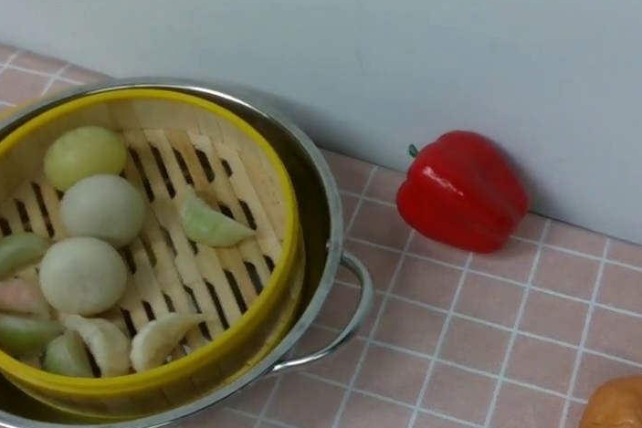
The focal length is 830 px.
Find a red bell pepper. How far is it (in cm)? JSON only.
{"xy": [462, 201], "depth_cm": 57.7}
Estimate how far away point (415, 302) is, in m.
0.603
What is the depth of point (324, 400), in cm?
56.2
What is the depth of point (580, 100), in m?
0.545
